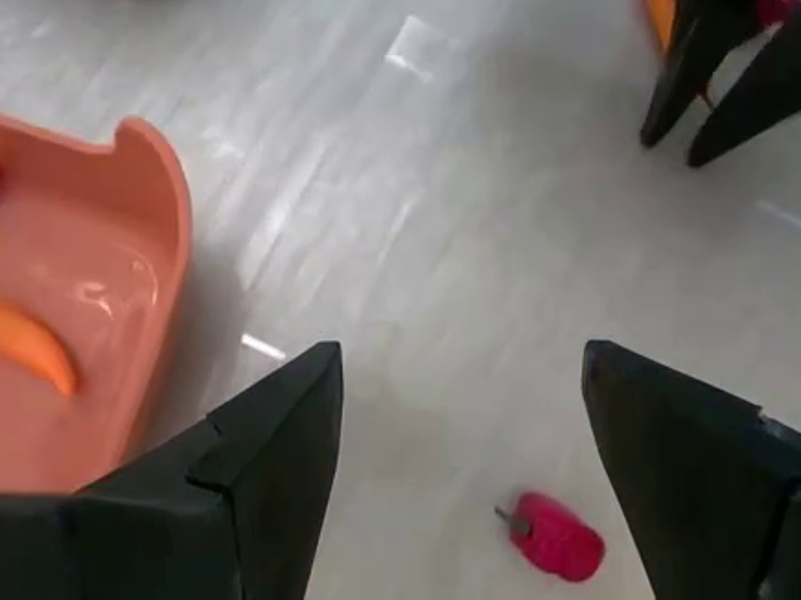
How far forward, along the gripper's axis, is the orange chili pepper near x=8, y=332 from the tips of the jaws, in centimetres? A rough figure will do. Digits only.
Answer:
8
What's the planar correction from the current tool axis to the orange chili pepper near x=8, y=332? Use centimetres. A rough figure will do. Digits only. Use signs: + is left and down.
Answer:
(+14, +3)
